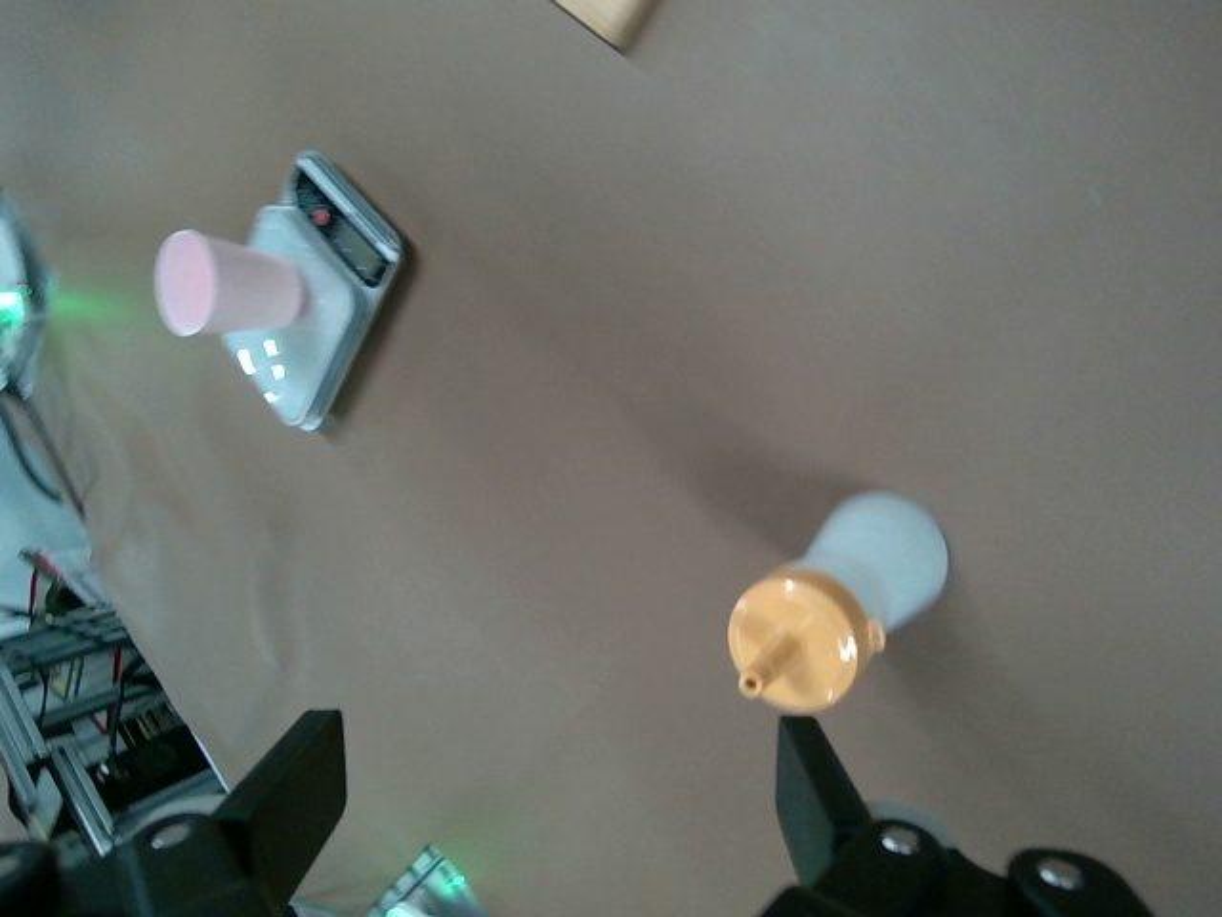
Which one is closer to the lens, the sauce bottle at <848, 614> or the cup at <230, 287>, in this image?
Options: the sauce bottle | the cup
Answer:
the sauce bottle
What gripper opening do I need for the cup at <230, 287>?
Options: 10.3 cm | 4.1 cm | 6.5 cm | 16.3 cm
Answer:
6.5 cm
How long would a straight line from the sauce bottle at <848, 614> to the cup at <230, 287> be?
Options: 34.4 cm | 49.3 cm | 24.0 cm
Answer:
49.3 cm
